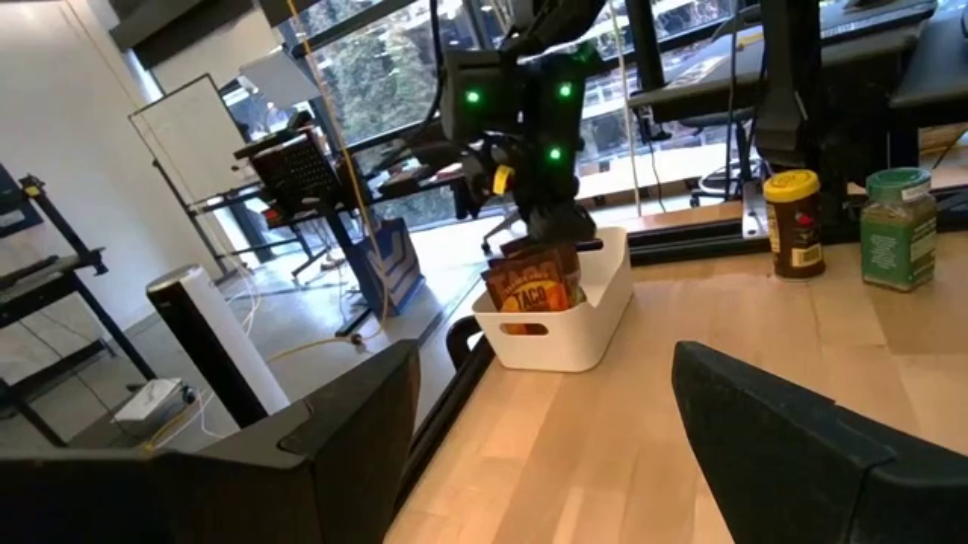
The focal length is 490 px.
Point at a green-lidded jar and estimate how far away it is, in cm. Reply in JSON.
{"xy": [899, 216], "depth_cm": 42.7}
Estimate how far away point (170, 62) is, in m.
3.825
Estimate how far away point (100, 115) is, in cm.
369.4
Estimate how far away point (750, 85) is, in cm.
81.8
